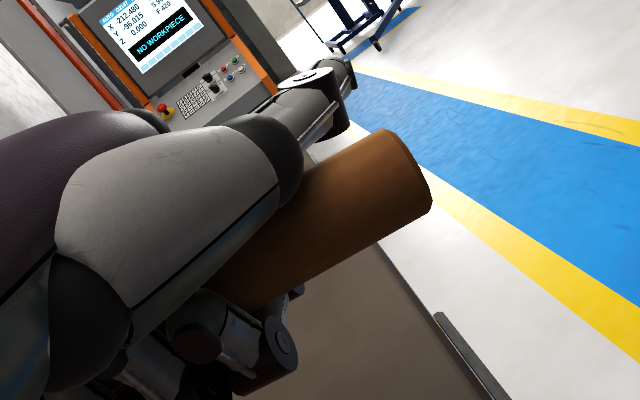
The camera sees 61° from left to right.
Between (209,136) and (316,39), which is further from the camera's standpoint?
(316,39)

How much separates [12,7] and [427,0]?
416.7cm

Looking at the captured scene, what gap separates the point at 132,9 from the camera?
2045mm

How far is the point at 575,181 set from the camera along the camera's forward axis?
1.70 m

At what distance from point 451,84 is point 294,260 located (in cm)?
319.6

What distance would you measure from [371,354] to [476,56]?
10.842 feet

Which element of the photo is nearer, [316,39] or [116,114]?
[116,114]

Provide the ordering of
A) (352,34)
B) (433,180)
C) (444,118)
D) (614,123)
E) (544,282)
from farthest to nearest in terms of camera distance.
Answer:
(352,34), (444,118), (433,180), (614,123), (544,282)

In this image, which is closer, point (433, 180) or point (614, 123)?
point (614, 123)

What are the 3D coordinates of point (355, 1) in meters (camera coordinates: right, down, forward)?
(0.668, -3.735, 10.269)

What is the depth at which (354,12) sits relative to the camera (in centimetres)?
896.3

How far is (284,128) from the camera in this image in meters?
0.12

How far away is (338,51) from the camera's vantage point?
22.119 ft

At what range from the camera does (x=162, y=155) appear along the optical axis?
9.6 centimetres

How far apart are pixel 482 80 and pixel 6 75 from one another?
220.1 centimetres

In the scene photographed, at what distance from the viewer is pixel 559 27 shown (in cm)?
281.3

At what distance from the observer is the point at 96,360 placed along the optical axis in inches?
3.14

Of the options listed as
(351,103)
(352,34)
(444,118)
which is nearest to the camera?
(444,118)

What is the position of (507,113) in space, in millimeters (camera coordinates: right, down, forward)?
(821, -379, 2389)

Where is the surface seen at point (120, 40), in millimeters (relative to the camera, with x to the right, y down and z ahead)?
(-756, -604, 2068)

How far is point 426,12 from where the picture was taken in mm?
5265

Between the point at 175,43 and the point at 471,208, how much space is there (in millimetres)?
1278

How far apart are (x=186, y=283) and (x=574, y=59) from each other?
2654mm
